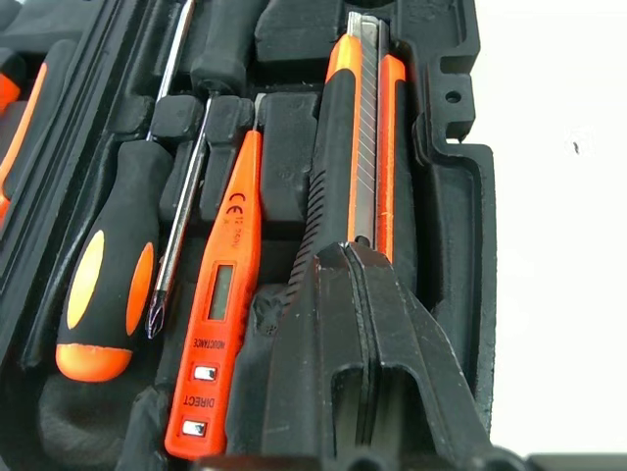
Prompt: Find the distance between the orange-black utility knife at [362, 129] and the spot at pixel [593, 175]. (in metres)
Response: I get 0.084 metres.

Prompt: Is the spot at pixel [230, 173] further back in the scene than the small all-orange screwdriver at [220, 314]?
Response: yes

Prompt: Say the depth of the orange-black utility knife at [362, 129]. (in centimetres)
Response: That's 12.9 centimetres.

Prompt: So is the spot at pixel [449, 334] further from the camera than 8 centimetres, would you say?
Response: yes

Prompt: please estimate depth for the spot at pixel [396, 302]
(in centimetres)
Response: The camera is 6.8 centimetres from the spot at pixel [396, 302].

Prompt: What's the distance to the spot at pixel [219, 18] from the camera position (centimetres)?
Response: Around 16.0 centimetres.

